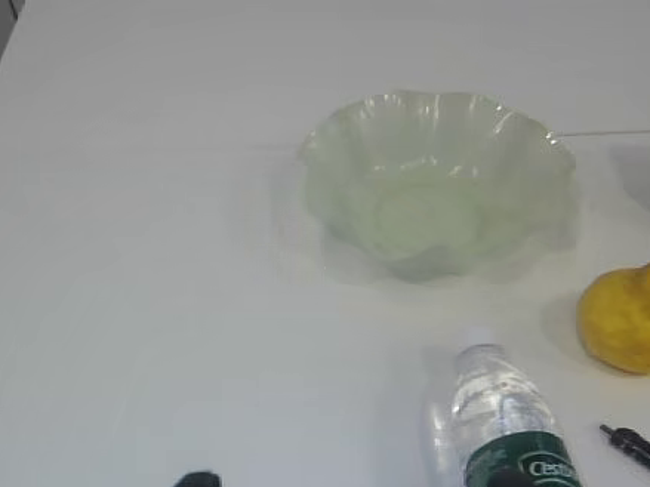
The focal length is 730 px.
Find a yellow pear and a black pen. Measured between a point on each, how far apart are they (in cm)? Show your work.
Yellow pear: at (637, 311), depth ≈ 46.4 cm
Black pen: at (627, 440), depth ≈ 45.7 cm
Difference in the image plane ≈ 8.1 cm
Depth difference = 46.4 − 45.7 = 0.7 cm
Total distance = √(difference in the image plane² + depth difference²) = √(8.1² + 0.7²) = 8.1 cm
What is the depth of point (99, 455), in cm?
45.7
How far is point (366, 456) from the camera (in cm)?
45.8
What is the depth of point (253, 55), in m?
0.77
